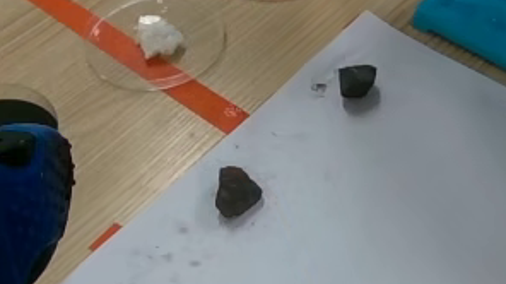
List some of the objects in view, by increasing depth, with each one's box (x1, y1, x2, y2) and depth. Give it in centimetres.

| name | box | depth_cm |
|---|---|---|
| black rock | [215, 166, 263, 219] | 35.4 |
| black rock | [338, 65, 376, 99] | 40.0 |
| white chunk | [137, 15, 185, 60] | 42.9 |

